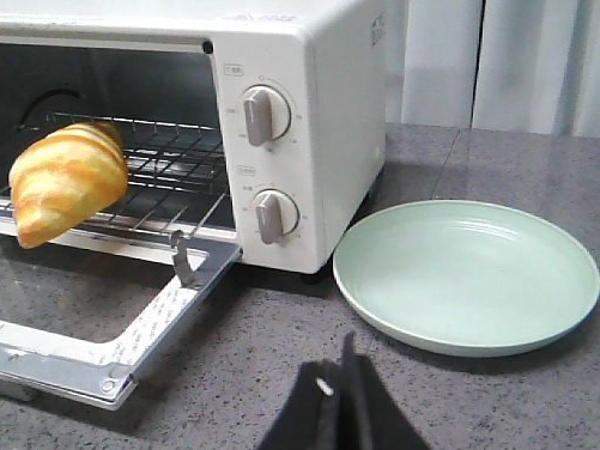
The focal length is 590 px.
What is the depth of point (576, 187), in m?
0.604
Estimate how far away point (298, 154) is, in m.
0.390
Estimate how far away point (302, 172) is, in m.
0.397
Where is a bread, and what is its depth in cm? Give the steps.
Position in the image: (71, 174)
Edges: (14, 208), (121, 145)
Size in pixels = √((121 − 14)² + (208 − 145)²) = 124 px
True size ≈ 9.2 cm
Depth = focal length × true size / size in pixels = 590 × 9.2 / 124 = 43.8 cm
